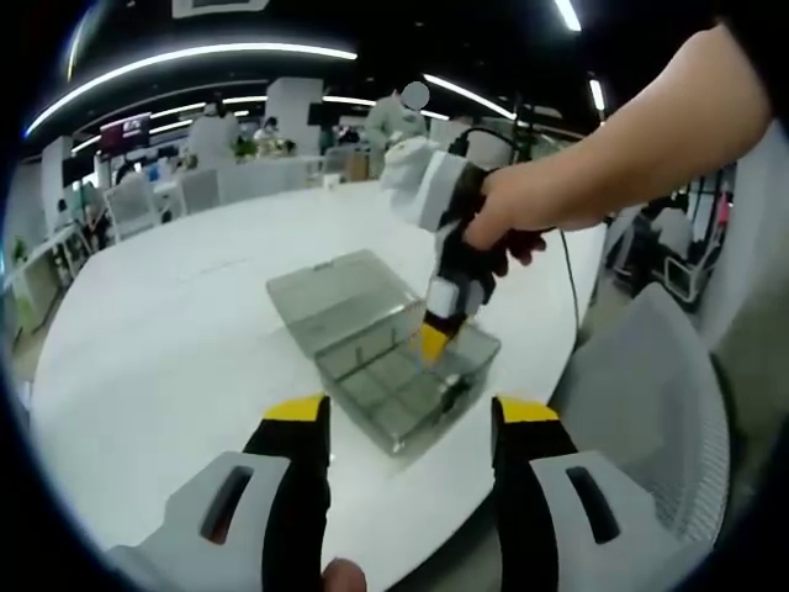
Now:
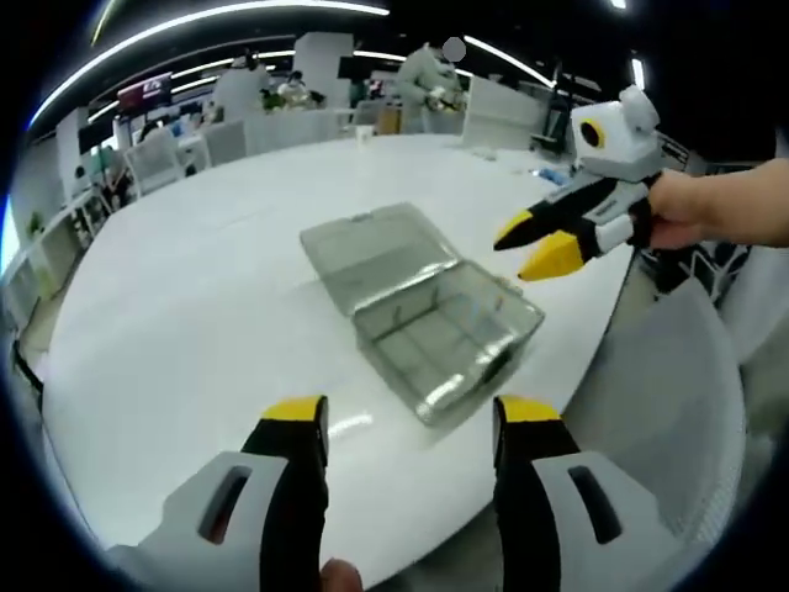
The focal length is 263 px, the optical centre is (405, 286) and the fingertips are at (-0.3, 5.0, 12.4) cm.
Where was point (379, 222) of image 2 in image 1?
[339, 270]
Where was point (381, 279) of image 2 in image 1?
[343, 323]
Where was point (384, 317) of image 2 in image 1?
[346, 358]
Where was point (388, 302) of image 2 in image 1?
[350, 342]
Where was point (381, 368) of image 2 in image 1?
[345, 405]
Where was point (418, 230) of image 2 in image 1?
[376, 276]
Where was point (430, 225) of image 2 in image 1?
[388, 270]
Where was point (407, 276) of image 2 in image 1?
[367, 319]
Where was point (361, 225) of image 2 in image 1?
[323, 273]
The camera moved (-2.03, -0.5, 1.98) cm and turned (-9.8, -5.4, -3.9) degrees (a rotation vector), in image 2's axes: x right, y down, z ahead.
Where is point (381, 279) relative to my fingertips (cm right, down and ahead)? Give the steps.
Same point in image 1: (343, 323)
Lens distortion: too large to triangulate
Estimated depth: about 27.9 cm
Right of the camera = (x - centre x) * depth / focal length = (381 - 405) * 27.9 / 263 = -2.5 cm
Down from the camera = (y - centre y) * depth / focal length = (279 - 286) * 27.9 / 263 = -0.7 cm
From the fingertips = (right, down, depth) - fingertips = (-2.5, -0.7, 27.9) - (-0.3, 5.0, 12.4) = (-2.2, -5.7, 15.5) cm
Would closing now pinch that exact spot? no
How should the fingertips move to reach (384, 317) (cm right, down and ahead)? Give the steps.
Same point in image 1: (346, 358)
Lens distortion: too large to triangulate
Estimated depth: about 26.0 cm
Right of the camera = (x - centre x) * depth / focal length = (384 - 405) * 26.0 / 263 = -2.1 cm
Down from the camera = (y - centre y) * depth / focal length = (317 - 286) * 26.0 / 263 = 3.1 cm
From the fingertips = (right, down, depth) - fingertips = (-2.1, 3.1, 26.0) - (-0.3, 5.0, 12.4) = (-1.8, -1.9, 13.6) cm
Would closing now pinch that exact spot? no
